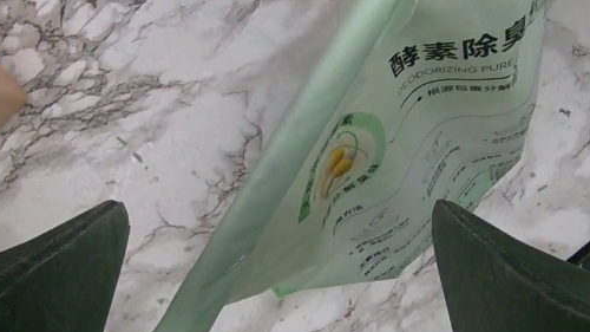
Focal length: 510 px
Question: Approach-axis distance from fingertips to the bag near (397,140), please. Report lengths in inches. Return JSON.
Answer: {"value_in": 1.9}

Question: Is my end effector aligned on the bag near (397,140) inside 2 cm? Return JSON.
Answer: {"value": false}

